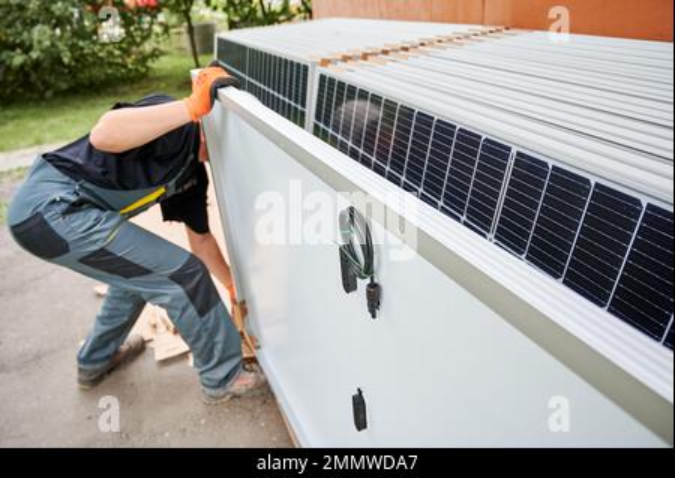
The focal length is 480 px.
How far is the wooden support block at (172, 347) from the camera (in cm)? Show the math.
Opposite edges: (154, 357), (188, 346)
Physical size: about 21.0 cm
Apparent size = sqrt((188 - 154)^2 + (357 - 346)^2) = 36 px
Depth = focal length * physical size / apparent size = 480 * 21.0 / 36 = 280.0 cm
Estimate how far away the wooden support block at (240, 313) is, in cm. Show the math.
Opposite edges: (241, 300), (241, 331)
Physical size: about 17.5 cm
Apparent size = 331 - 300 = 31 px
Depth = focal length * physical size / apparent size = 480 * 17.5 / 31 = 271.0 cm
